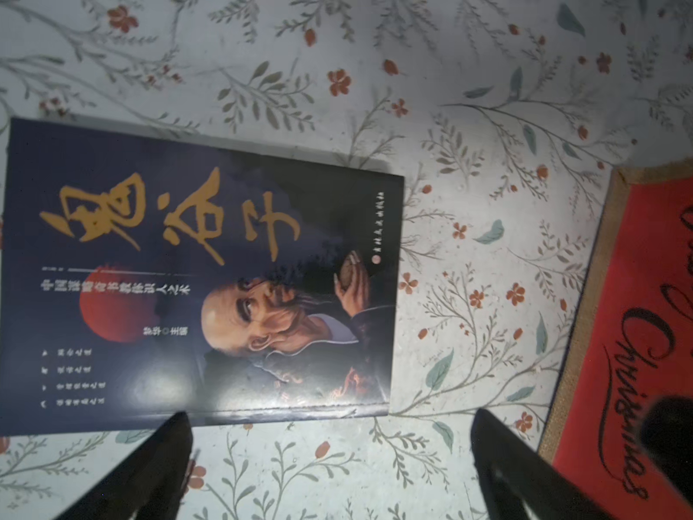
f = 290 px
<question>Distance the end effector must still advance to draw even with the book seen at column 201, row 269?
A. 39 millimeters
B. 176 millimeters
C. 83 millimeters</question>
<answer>C</answer>
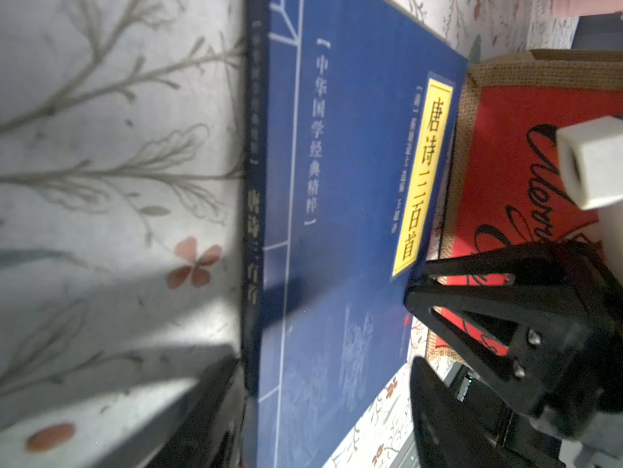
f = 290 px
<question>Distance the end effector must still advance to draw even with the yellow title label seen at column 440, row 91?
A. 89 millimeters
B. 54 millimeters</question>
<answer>A</answer>
